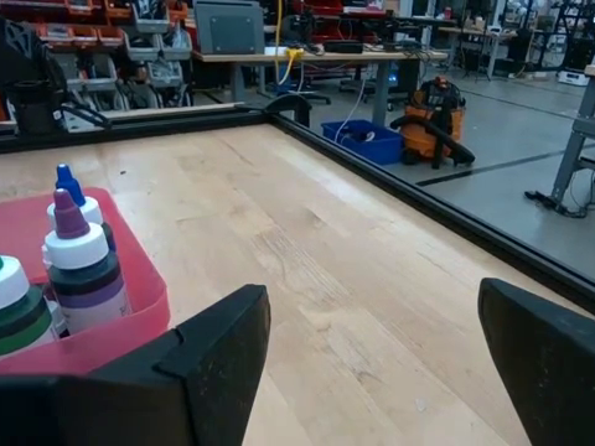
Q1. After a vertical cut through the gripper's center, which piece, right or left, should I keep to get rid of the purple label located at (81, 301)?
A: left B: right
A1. B: right

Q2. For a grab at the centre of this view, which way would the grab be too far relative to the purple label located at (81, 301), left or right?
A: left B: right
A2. B: right

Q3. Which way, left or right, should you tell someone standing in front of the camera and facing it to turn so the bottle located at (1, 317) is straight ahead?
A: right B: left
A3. A: right

